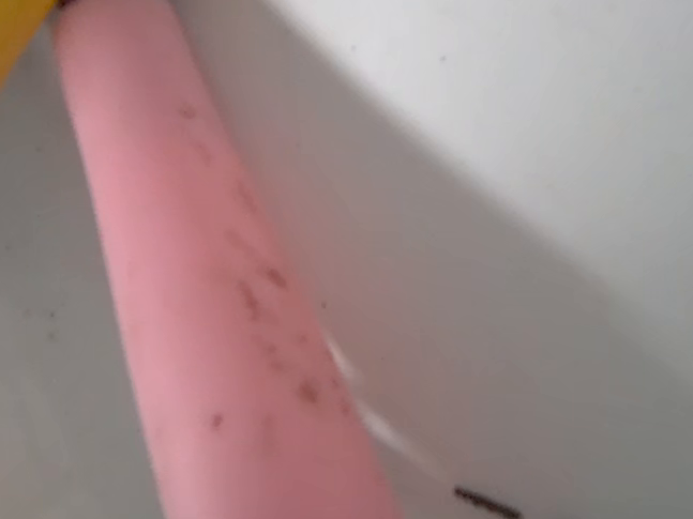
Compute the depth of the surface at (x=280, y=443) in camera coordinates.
8.0 cm

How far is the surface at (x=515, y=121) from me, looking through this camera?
9.3 cm

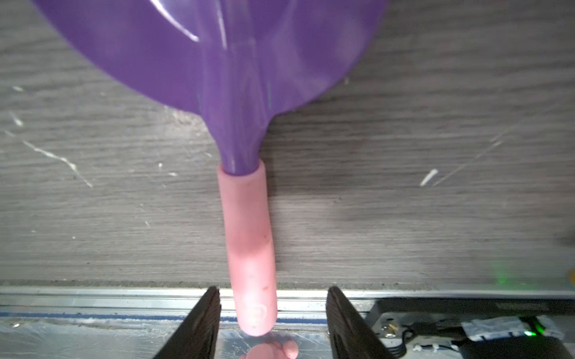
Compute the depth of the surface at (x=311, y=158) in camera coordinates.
7.5 cm

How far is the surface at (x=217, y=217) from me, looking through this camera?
10.2 cm

